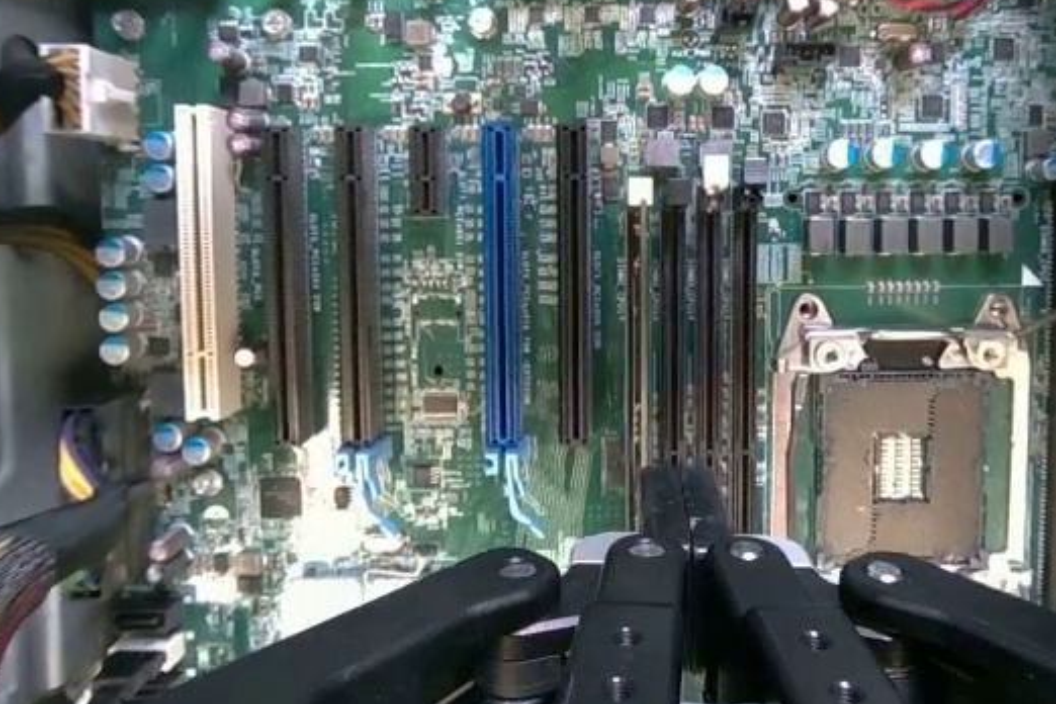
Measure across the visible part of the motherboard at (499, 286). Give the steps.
Real size: about 27.5 cm
Opposite edges: (101, 321), (1054, 238)
Apparent size = sqrt((1054 - 101)^2 + (321 - 238)^2) = 957 px
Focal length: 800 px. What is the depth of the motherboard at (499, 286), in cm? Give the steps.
Distance = focal length * real size / apparent size = 800 * 27.5 / 957 = 23.0 cm
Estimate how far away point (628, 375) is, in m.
0.232
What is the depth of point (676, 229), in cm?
22.7
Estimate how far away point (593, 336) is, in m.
0.232
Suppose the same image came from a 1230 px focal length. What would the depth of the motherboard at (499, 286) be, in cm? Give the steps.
Distance = focal length * real size / apparent size = 1230 * 27.5 / 957 = 35.3 cm
